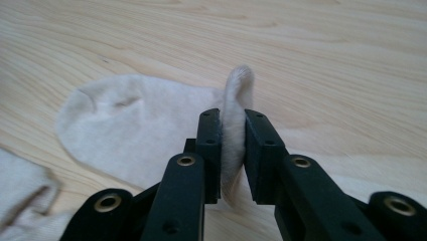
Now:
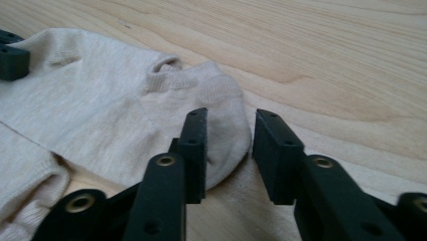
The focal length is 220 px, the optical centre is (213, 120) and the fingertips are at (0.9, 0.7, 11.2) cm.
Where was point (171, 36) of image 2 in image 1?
[142, 68]
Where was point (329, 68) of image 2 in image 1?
[266, 88]
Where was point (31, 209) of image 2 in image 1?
[28, 214]
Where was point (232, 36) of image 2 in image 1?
[191, 66]
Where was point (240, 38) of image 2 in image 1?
[198, 67]
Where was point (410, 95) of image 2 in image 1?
[325, 106]
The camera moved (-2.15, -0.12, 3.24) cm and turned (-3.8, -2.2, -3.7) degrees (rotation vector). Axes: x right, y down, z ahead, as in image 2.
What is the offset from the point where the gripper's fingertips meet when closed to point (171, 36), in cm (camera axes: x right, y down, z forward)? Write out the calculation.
Same point in image 1: (142, 68)
Lens distortion: small
Without the rotation = (142, 68) rotated by (3.8, 2.2, 3.7) degrees = (154, 49)
Disparity in x = 154 - 171 = -17 px
Pixels from centre = 154 - 213 = -59 px
Depth = (focal length * move right - pixels from centre * move ahead) / disparity = (220 * (-2.15) - (-59) * 3.24) / (-17) = (-473 - (-191.16)) / (-17) = -281.84 / (-17) = 16.6 cm
Right of the camera = (x - centre x) * depth / focal length = (171 - 213) * 16.6 / 220 = -3.2 cm
Down from the camera = (y - centre y) * depth / focal length = (36 - 120) * 16.6 / 220 = -6.3 cm
From the fingertips = (right, down, depth) - fingertips = (-3.2, -6.3, 16.6) - (0.9, 0.7, 11.2) = (-4.1, -7.0, 5.4) cm
Between the fingers? no
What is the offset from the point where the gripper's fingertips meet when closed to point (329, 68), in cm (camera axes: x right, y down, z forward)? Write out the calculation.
Same point in image 1: (266, 88)
Lens distortion: small
Without the rotation = (266, 88) rotated by (3.8, 2.2, 3.7) degrees = (278, 76)
Disparity in x = 278 - 329 = -51 px
Pixels from centre = 278 - 213 = 65 px
Depth = (focal length * move right - pixels from centre * move ahead) / disparity = (220 * (-2.15) - 65 * 3.24) / (-51) = (-473 - 210.6) / (-51) = -683.6 / (-51) = 13.4 cm
Right of the camera = (x - centre x) * depth / focal length = (329 - 213) * 13.4 / 220 = 7.1 cm
Down from the camera = (y - centre y) * depth / focal length = (68 - 120) * 13.4 / 220 = -3.2 cm
From the fingertips = (right, down, depth) - fingertips = (7.1, -3.2, 13.4) - (0.9, 0.7, 11.2) = (6.2, -3.9, 2.2) cm
Between the fingers? no
